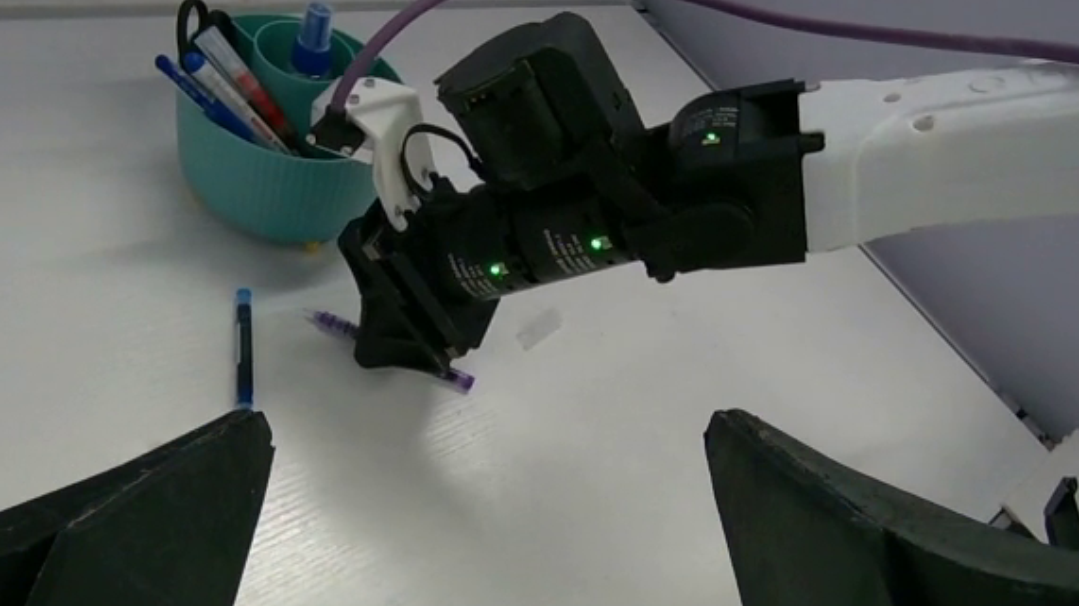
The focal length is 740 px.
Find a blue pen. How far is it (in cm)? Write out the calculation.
Location: (310, 50)
Opposite edges: (311, 4), (311, 76)
Size in pixels = 76 - 4 = 72 px
True size ~ 4.1 cm
Distance = focal length * true size / size in pixels = 740 * 4.1 / 72 = 42.1 cm
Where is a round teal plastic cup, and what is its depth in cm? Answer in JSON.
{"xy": [280, 199], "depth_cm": 46.1}
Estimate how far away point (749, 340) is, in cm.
63.8
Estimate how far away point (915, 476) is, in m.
0.616
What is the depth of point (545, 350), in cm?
54.7
